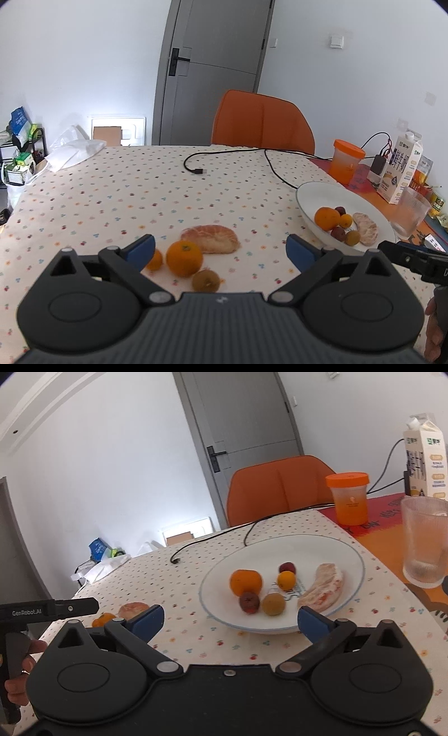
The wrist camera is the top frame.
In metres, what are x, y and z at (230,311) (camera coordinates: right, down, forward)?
(0.003, 0.036, 0.053)

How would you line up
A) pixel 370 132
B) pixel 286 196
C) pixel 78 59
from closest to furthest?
pixel 286 196
pixel 370 132
pixel 78 59

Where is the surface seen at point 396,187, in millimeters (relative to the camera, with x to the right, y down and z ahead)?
(517, 1, 456)

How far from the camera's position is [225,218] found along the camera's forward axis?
0.309 meters

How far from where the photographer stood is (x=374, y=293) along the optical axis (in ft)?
0.166

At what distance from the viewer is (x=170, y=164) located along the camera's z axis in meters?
0.438

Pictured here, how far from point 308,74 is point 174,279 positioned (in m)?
1.430

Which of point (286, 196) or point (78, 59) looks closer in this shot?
point (286, 196)

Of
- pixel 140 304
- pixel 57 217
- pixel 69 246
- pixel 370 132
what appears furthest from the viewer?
pixel 370 132

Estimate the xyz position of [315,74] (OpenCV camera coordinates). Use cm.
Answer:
(60.3, -72.4, 110.4)

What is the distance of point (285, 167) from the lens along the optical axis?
53.7 centimetres

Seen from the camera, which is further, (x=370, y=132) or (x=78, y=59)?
(x=78, y=59)

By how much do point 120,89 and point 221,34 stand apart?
0.937 m

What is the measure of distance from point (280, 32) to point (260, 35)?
213 mm

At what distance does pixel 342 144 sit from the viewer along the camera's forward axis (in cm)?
50.2

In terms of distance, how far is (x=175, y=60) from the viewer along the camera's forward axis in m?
1.400

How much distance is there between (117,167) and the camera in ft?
1.262

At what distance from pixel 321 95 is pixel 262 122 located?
584mm

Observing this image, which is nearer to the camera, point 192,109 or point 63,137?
point 63,137

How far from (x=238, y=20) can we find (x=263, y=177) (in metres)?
1.672

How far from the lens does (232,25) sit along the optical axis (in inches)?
53.95

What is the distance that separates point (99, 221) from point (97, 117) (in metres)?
1.548

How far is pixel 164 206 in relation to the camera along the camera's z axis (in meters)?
0.308
